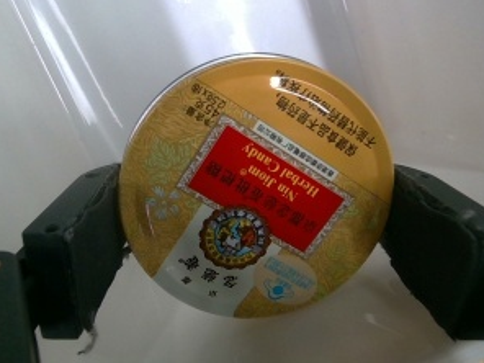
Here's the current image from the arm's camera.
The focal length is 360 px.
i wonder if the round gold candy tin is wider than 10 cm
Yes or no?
No

